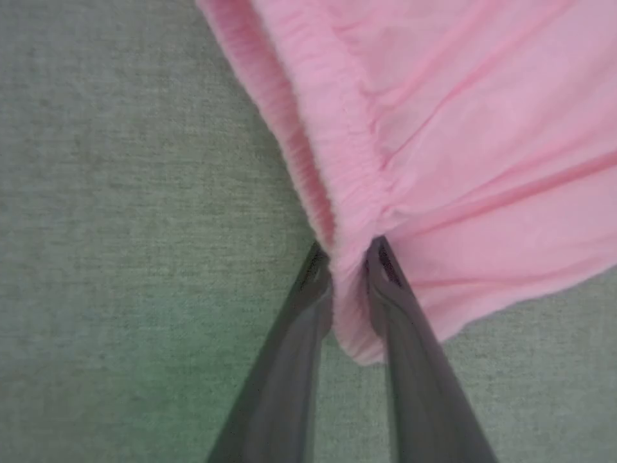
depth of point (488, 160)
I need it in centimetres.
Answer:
8.9cm
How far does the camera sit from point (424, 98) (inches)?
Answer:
3.4in
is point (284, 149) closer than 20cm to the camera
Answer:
yep
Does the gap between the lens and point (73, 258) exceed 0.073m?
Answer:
yep
